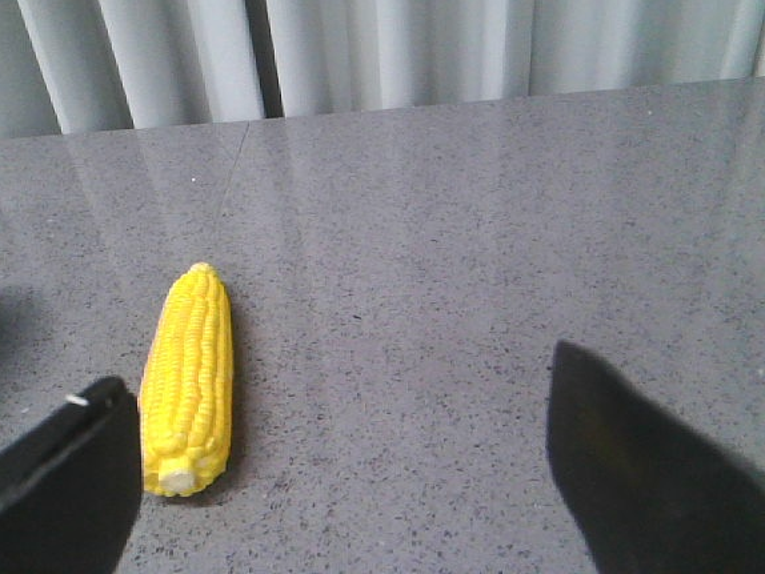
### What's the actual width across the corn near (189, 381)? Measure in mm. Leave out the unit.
48

